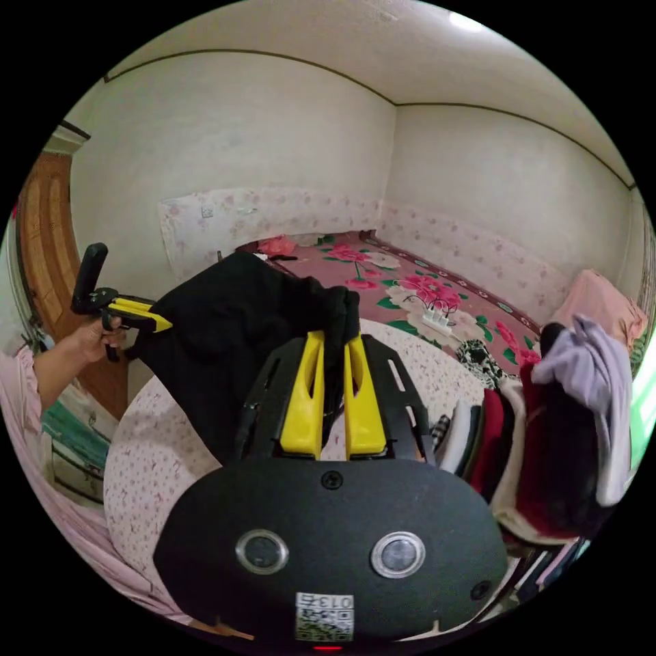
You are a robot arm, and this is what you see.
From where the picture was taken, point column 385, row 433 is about 6 centimeters away.
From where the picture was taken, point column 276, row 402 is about 7 centimeters away.
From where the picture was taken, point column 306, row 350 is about 10 centimeters away.
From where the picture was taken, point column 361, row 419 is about 7 centimeters away.
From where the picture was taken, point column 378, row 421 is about 7 centimeters away.
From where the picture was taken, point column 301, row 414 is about 7 centimeters away.
